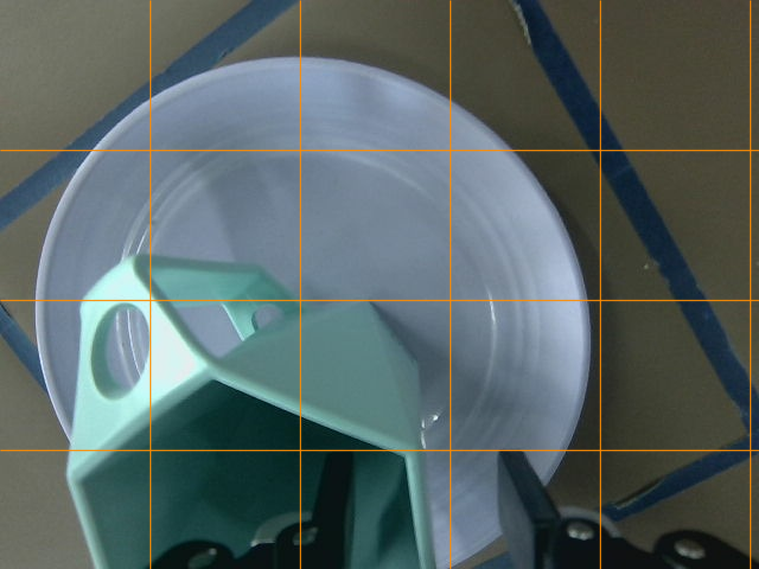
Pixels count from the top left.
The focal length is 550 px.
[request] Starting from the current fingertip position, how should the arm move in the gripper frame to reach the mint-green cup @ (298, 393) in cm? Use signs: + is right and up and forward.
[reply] [-2.9, 4.1, -4.3]
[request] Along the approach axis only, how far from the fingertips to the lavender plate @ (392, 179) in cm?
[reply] 5.0
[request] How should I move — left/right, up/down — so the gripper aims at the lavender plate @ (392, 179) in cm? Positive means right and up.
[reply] [-0.9, 9.1]
